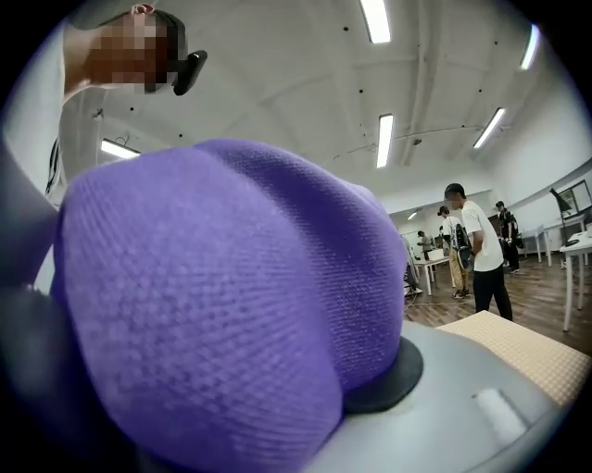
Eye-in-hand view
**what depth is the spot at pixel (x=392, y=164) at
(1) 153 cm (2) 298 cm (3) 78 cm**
2

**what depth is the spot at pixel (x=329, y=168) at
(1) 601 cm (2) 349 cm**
2

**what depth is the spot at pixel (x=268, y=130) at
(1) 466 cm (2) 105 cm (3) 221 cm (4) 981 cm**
3

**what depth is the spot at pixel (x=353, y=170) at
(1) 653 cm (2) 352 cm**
2

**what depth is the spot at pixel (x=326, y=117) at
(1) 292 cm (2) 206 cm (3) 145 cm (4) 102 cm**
2

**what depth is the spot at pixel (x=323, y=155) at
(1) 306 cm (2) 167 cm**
1

